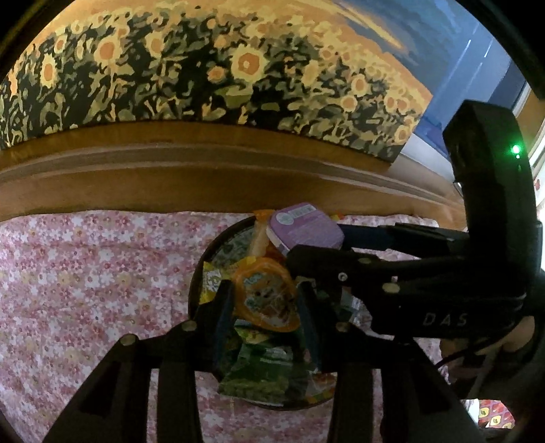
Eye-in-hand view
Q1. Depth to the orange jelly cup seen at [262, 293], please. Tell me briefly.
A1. Close to 11.8 cm.

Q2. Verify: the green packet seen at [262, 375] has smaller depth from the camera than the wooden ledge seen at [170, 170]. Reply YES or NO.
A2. YES

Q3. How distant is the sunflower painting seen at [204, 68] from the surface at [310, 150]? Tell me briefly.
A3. Approximately 12.2 cm.

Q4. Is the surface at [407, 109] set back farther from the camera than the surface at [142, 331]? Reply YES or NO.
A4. YES

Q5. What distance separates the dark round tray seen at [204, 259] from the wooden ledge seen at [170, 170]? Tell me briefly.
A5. 7.4 cm

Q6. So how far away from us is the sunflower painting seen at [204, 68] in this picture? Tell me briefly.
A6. About 11.9 cm from the camera.

